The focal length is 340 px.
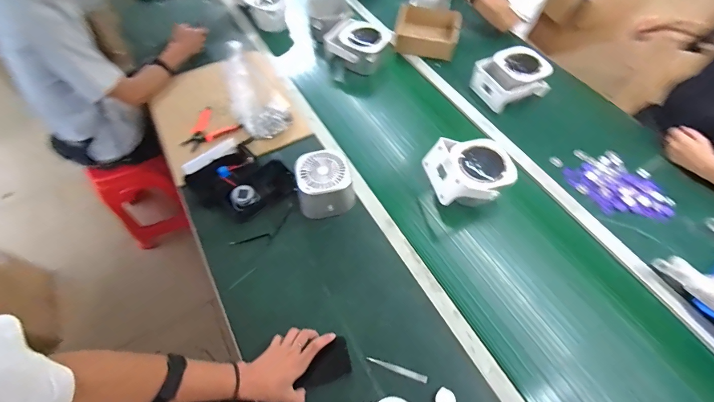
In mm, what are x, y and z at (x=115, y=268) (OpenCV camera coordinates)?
(-1051, 295, 1483)

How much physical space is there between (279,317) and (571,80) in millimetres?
1093

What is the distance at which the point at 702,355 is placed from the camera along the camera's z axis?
0.773 meters

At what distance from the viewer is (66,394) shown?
1.149ft

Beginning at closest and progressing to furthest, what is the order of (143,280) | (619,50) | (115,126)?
(115,126)
(143,280)
(619,50)

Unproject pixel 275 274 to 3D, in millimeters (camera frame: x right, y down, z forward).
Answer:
(-184, 166, 769)

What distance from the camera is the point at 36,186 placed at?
1593 mm

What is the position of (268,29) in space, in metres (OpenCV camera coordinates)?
(-0.346, -0.669, 1.330)

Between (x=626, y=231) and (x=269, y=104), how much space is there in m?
1.026

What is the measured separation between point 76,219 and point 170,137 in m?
0.885

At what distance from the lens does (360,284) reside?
2.477 ft

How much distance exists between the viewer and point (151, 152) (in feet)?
4.058

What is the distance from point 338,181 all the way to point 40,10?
840 mm

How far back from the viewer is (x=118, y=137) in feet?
3.837

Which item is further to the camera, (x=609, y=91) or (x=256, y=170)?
(x=609, y=91)

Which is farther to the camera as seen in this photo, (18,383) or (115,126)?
(115,126)

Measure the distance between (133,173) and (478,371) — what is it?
4.192 ft

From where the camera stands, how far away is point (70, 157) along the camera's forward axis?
1139mm

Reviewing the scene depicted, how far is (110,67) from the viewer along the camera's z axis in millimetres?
973

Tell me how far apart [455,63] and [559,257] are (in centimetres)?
71.2

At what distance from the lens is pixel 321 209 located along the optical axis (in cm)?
84.2

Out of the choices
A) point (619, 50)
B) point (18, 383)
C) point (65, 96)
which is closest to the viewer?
point (18, 383)

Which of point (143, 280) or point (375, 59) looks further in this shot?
point (143, 280)
